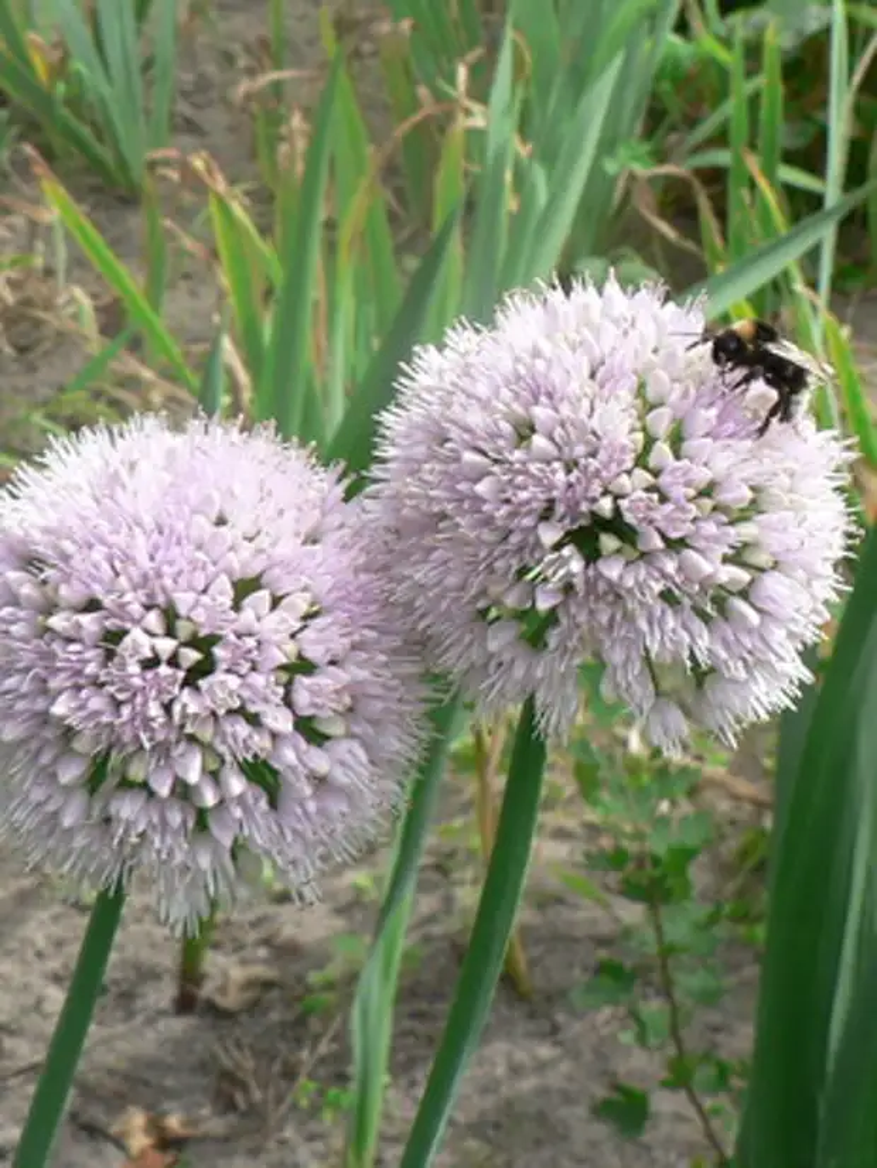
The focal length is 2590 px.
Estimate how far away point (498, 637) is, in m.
0.349
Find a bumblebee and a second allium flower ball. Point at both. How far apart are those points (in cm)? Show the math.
Bumblebee: at (767, 364), depth ≈ 35.7 cm
Second allium flower ball: at (610, 514), depth ≈ 34.4 cm
Difference in the image plane ≈ 3.1 cm
Depth difference = 35.7 - 34.4 = 1.3 cm
Straight-line distance = √(difference in the image plane² + depth difference²) = √(3.1² + 1.3²) = 3.4 cm
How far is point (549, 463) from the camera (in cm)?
34.5
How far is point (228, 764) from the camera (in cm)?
34.8
